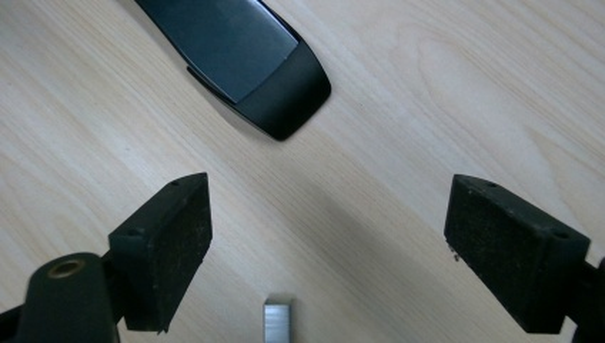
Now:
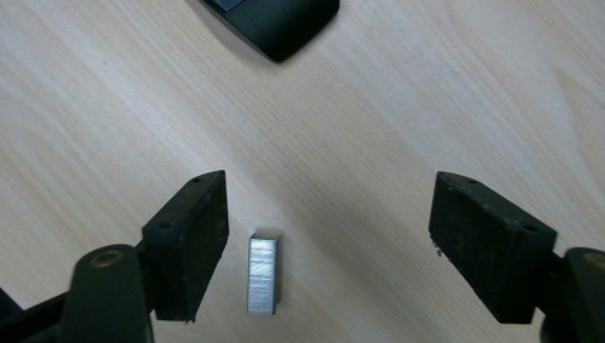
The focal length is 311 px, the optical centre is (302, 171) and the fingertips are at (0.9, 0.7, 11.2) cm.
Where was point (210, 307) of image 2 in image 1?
out of view
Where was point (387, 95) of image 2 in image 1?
[381, 161]
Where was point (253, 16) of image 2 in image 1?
[258, 105]
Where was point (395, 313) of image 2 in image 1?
out of view
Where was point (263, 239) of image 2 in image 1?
[277, 304]
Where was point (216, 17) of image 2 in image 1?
[226, 106]
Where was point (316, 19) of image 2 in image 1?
[312, 102]
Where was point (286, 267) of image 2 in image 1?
[300, 332]
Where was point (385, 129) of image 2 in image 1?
[382, 192]
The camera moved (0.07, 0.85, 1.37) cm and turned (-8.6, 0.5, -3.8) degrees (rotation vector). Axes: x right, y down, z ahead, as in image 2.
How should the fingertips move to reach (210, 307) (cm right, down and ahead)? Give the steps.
Same point in image 1: out of view, so can't triangulate
Depth by eye ≈ 14.8 cm
Right of the camera = (x − centre x) × depth / focal length = (210 − 302) × 14.8 / 311 = -4.4 cm
Down from the camera = (y − centre y) × depth / focal length = (307 − 171) × 14.8 / 311 = 6.5 cm
From the fingertips = (right, down, depth) − fingertips = (-4.4, 6.5, 14.8) − (0.9, 0.7, 11.2) = (-5.3, 5.8, 3.6) cm
Is that point where the fingertips would close? no
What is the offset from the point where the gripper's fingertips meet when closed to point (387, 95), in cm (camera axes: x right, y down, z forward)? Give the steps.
Same point in image 1: (381, 161)
Lens distortion: small
Without the rotation = (381, 161) rotated by (8.6, -0.5, 3.8) degrees = (381, 119)
Shift in y = 119 − 95 = 24 px
Pixels from centre = 119 − 171 = -52 px
Depth = (focal length × move down − pixels from centre × move ahead) / shift = (311 × 0.85 − (-52) × 1.37) / 24 = (264.35 − (-71.24)) / 24 = 335.59 / 24 = 14.0 cm
Right of the camera = (x − centre x) × depth / focal length = (387 − 302) × 14.0 / 311 = 3.8 cm
Down from the camera = (y − centre y) × depth / focal length = (95 − 171) × 14.0 / 311 = -3.4 cm
From the fingertips = (right, down, depth) − fingertips = (3.8, -3.4, 14.0) − (0.9, 0.7, 11.2) = (2.9, -4.1, 2.8) cm
Is that point where the fingertips would close? no
